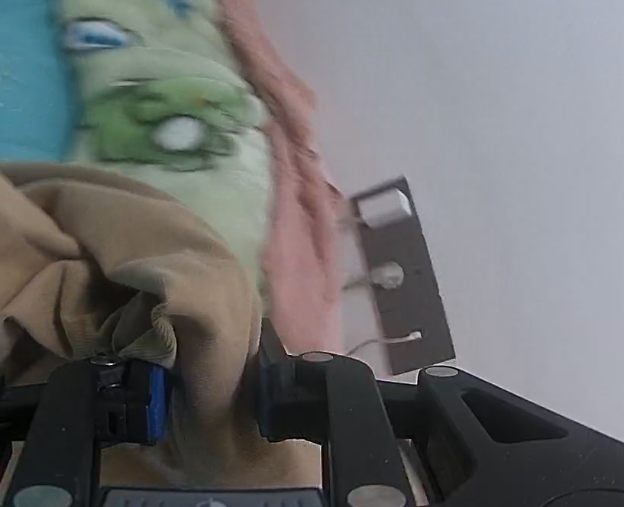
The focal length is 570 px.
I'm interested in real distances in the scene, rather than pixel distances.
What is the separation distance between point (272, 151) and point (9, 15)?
13.13 inches

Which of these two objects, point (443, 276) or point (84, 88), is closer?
point (84, 88)

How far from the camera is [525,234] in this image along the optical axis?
2.434ft

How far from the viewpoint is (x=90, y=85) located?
565 millimetres

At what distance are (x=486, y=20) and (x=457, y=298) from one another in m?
0.422

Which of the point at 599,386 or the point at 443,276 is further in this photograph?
the point at 443,276

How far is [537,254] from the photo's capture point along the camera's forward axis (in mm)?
732

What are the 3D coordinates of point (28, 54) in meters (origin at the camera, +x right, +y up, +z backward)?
(-0.299, 0.212, -0.529)

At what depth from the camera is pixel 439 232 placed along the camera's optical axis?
78.9 centimetres

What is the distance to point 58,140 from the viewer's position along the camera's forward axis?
532mm

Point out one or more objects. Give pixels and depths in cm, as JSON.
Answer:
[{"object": "wall socket plate", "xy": [402, 277], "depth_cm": 78.3}, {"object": "pink blanket", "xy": [269, 94], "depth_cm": 68.1}, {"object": "pale green cartoon-print blanket", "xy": [147, 33], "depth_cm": 61.8}]

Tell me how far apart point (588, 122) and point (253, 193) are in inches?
19.73

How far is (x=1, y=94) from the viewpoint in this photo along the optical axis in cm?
48.0

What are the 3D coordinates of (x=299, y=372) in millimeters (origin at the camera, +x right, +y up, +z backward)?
(-2, -23, -108)

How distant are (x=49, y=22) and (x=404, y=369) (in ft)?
2.088

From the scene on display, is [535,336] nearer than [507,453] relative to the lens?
No

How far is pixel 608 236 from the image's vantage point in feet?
2.271

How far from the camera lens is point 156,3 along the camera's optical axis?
0.648 metres
